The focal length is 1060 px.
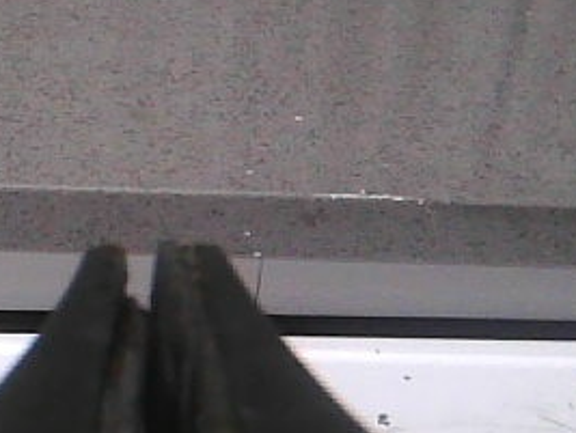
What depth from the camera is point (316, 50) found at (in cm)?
68.2

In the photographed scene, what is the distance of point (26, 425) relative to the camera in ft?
0.262

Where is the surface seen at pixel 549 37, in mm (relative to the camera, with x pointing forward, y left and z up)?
(739, -176, 123)

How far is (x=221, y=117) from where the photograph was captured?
598 millimetres

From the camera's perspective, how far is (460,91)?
65.7 cm

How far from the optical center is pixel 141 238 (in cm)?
54.5

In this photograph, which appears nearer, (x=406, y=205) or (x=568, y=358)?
(x=406, y=205)

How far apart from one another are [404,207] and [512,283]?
0.088m

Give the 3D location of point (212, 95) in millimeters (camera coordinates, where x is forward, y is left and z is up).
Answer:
(618, 44, 70)

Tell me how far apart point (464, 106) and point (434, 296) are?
118mm

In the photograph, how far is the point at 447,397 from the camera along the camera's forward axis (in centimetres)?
57.8

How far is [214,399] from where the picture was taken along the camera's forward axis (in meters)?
0.087

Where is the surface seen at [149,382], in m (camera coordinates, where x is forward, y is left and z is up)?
(0.111, 0.014, -0.017)

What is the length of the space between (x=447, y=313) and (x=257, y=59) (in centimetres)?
19.1

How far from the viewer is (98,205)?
529mm

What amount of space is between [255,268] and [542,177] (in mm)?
159

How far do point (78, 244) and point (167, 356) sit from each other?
44.5 centimetres

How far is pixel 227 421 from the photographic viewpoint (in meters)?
0.083

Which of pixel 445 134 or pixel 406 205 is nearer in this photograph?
pixel 406 205

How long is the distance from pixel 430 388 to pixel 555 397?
6.5 centimetres
